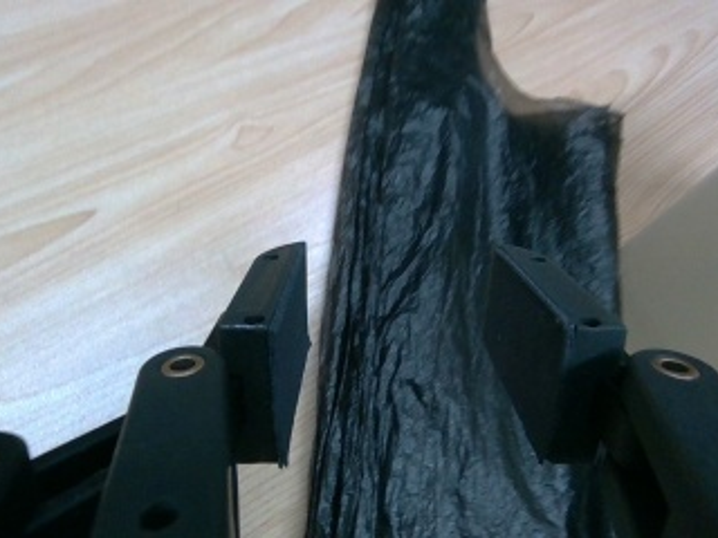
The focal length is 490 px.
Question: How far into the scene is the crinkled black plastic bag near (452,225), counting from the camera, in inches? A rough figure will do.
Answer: The depth is 8 in.

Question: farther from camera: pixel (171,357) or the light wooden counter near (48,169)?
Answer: Farther: the light wooden counter near (48,169)

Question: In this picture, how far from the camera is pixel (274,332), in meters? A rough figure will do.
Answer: Depth: 0.07 m.

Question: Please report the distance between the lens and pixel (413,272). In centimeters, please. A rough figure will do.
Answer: About 19 cm from the camera.

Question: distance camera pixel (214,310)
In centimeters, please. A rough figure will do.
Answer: Maybe 18 cm.

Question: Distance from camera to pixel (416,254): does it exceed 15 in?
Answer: no

